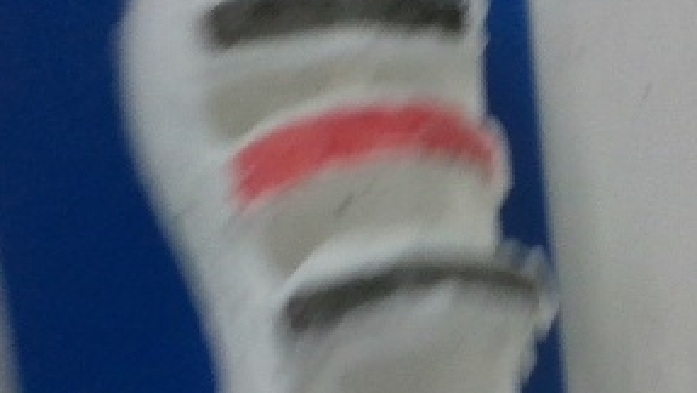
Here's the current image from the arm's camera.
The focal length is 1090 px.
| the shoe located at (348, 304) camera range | 16.3 cm |
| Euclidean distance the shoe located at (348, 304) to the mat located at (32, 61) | 6.6 cm |
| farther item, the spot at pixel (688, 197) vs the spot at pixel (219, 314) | the spot at pixel (688, 197) |
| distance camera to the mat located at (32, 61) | 18.0 cm |
